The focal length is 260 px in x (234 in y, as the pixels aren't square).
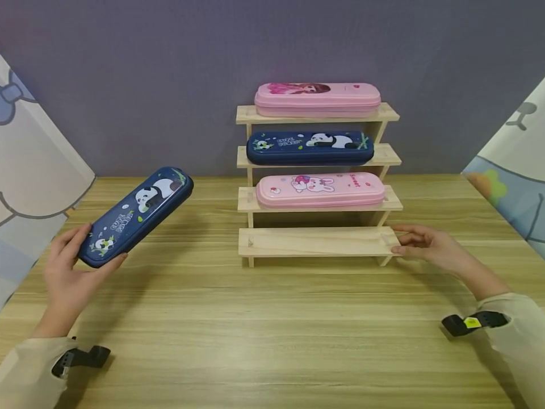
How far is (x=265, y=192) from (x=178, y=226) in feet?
0.811

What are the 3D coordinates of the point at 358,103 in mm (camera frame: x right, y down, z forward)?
(147, -194, 456)

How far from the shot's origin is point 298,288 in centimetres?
46.9

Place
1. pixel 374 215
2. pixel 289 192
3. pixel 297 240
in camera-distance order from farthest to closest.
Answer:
pixel 374 215 → pixel 297 240 → pixel 289 192

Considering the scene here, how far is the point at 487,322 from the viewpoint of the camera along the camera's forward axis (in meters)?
0.371

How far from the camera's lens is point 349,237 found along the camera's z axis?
49.2 centimetres

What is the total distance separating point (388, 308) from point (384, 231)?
0.491 feet

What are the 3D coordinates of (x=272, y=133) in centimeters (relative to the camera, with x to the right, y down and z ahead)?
(0.0, -14.3, 46.4)

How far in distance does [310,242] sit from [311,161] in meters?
0.164

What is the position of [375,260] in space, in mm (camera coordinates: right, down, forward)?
(199, 122, 515)

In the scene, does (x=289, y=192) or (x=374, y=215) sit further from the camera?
(x=374, y=215)

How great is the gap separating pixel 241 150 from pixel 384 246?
12.85 inches

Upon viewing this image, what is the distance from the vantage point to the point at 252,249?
0.466 metres

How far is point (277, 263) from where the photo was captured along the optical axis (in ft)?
1.659

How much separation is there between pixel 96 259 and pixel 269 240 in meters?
0.283

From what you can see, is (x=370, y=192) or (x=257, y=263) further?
(x=257, y=263)

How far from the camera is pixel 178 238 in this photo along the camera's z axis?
21.18 inches

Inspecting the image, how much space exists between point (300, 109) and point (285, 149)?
0.088 metres

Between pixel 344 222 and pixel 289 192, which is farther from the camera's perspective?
pixel 344 222

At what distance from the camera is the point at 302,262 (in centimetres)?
50.8

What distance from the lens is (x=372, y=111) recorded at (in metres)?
0.469

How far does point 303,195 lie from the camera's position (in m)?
0.438

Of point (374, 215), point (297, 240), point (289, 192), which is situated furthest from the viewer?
point (374, 215)
